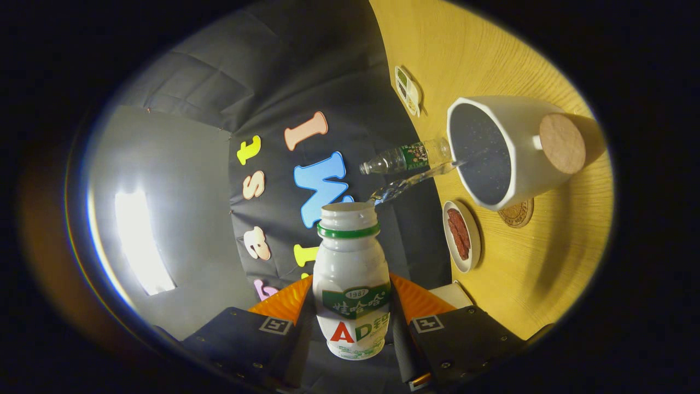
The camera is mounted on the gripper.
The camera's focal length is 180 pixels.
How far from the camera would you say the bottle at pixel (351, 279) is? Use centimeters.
9.6 centimetres
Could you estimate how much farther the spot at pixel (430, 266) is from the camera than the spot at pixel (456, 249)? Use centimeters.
24.8 centimetres
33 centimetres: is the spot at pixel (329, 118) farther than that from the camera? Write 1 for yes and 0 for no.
1
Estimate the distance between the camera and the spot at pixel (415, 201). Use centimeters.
62.6 centimetres
